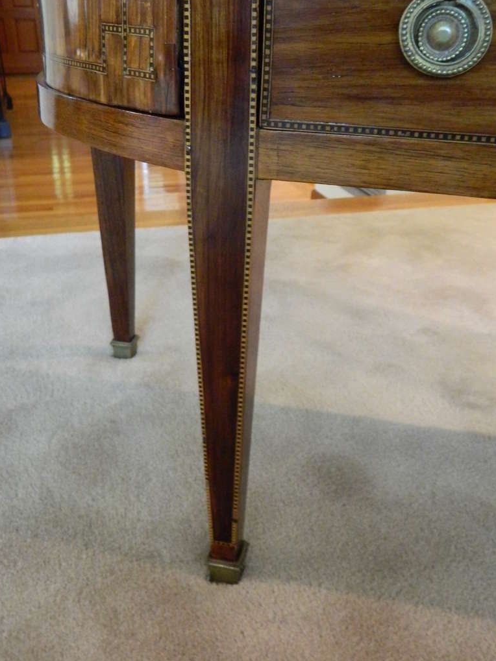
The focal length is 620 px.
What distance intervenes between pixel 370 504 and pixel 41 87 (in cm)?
60

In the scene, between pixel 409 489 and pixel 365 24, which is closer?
pixel 365 24

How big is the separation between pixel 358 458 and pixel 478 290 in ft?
2.19

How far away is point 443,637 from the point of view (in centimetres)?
62

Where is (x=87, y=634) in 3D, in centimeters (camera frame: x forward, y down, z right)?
(62, 30, -16)

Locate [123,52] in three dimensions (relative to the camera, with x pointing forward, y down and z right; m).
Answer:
(0.46, -0.20, -0.09)

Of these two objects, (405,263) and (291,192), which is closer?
(405,263)

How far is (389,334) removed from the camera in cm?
118

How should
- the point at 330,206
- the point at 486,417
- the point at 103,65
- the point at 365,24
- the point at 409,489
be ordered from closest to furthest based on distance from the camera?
the point at 365,24 → the point at 103,65 → the point at 409,489 → the point at 486,417 → the point at 330,206

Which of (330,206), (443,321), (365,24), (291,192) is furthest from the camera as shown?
(291,192)

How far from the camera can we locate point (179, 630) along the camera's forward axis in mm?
622

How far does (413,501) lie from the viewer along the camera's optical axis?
0.79 m

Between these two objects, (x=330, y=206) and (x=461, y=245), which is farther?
(x=330, y=206)

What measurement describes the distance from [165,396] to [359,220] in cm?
100

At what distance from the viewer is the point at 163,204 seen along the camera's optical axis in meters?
2.06

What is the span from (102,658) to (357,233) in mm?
1301

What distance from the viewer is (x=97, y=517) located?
75 cm

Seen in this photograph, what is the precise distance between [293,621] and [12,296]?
0.91 m

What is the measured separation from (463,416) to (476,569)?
31 centimetres

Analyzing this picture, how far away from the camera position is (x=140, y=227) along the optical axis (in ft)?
5.67

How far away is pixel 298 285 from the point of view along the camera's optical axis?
1.37m

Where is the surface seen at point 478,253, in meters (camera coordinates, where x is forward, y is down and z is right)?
(1.56, -0.19, 0.58)

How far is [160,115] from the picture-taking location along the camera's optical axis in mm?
470
